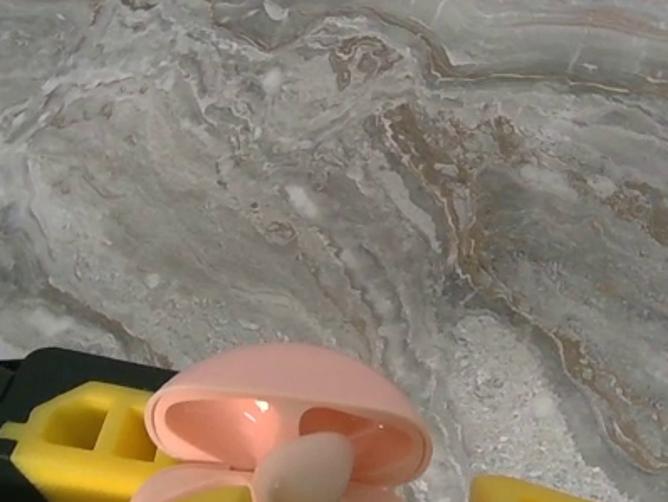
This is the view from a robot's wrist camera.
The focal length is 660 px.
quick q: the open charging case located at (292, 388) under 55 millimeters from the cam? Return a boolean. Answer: False
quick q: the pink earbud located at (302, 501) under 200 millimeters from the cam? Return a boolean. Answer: True
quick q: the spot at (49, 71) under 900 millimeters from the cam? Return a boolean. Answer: True
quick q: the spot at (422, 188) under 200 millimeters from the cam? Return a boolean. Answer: False
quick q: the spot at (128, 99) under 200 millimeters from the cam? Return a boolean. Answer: False
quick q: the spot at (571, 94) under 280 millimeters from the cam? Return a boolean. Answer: False
